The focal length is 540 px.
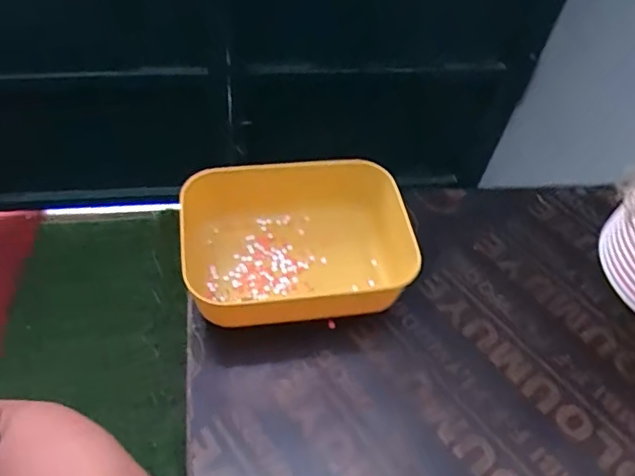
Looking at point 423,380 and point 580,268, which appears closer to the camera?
point 423,380

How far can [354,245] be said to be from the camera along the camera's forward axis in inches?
20.18

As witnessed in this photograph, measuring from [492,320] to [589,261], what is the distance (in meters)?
0.133

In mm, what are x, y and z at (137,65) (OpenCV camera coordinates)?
(-433, -414, 1286)

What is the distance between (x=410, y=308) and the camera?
481 mm

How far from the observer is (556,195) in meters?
0.588

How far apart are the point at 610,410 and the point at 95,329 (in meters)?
1.268

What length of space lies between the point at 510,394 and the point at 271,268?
22.7cm

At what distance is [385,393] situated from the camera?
1.437ft

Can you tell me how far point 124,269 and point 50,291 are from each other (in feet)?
0.859

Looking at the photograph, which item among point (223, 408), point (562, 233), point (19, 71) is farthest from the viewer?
point (19, 71)

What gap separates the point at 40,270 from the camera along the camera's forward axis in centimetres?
156.6

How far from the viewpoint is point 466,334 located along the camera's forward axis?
47.5 centimetres

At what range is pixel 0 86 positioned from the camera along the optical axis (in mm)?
1275

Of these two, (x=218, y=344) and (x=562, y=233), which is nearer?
(x=218, y=344)

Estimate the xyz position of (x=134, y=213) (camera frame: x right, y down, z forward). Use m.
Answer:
(-0.572, -0.075, 1.673)

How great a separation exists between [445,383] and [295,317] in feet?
0.439

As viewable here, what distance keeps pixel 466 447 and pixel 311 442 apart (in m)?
0.118

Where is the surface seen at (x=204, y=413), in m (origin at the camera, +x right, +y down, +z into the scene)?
(-0.086, 0.134, 0.410)

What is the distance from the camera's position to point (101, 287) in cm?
142.9

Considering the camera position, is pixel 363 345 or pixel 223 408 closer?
pixel 223 408

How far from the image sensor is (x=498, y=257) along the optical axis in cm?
53.3

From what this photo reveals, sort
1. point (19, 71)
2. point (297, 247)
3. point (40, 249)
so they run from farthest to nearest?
point (40, 249), point (19, 71), point (297, 247)
